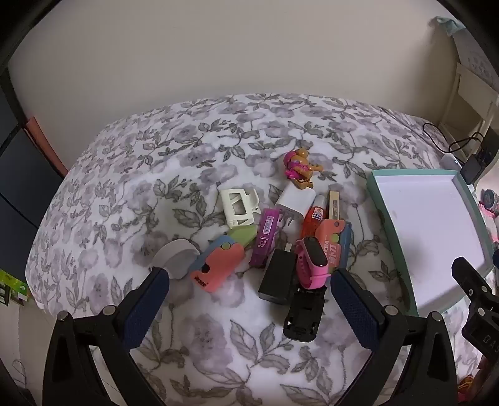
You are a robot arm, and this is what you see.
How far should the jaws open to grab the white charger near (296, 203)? 42 mm
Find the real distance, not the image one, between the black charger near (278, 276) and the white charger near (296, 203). 100 mm
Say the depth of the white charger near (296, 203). 239 mm
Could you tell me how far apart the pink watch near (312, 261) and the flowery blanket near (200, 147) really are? 300 mm
